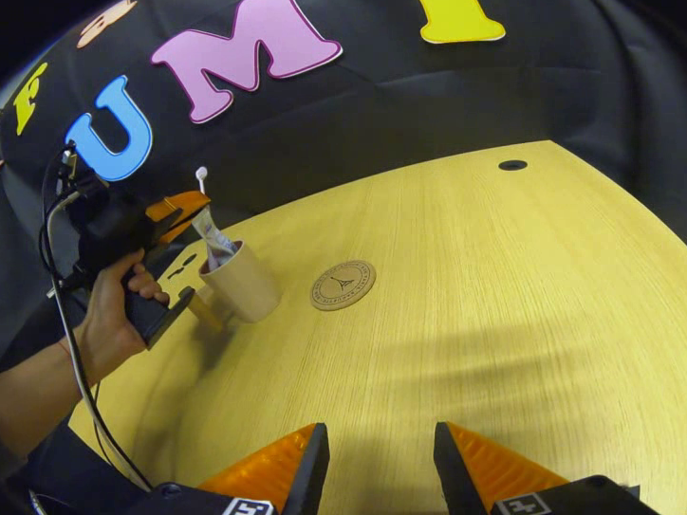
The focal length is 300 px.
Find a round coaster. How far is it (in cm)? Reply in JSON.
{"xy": [345, 284], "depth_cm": 38.1}
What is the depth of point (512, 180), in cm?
42.6
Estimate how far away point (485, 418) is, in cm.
19.0
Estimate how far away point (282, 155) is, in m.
0.59
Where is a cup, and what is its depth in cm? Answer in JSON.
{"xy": [240, 281], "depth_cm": 36.9}
